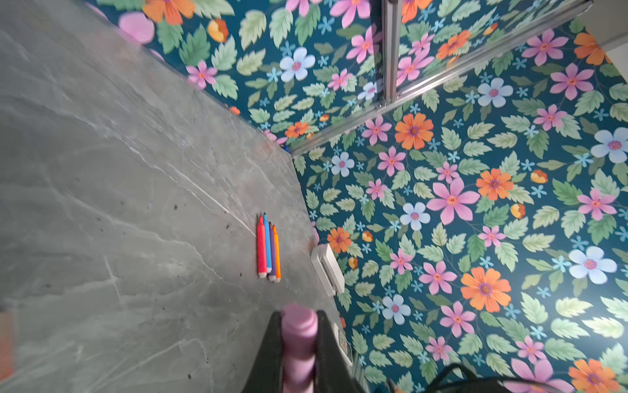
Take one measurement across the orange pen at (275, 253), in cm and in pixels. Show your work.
Physical size ≈ 11.4 cm
Endpoints: (275, 227), (277, 282)
Apparent size = √((277 - 275)² + (282 - 227)²) = 55 px
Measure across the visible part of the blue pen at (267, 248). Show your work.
Physical size ≈ 11.6 cm
Endpoints: (265, 214), (270, 272)
Apparent size = √((270 - 265)² + (272 - 214)²) = 58 px
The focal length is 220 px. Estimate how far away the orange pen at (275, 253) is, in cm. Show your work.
Depth = focal length × physical size / apparent size = 220 × 11.4 / 55 = 45.6 cm
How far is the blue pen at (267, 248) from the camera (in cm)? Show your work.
Depth = focal length × physical size / apparent size = 220 × 11.6 / 58 = 44.0 cm
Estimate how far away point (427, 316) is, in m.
0.703
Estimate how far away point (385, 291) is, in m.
0.754
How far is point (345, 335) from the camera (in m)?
0.077
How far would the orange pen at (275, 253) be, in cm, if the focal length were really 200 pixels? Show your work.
Depth = focal length × physical size / apparent size = 200 × 11.4 / 55 = 41.5 cm
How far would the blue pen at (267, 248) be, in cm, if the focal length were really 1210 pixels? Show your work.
Depth = focal length × physical size / apparent size = 1210 × 11.6 / 58 = 242.0 cm
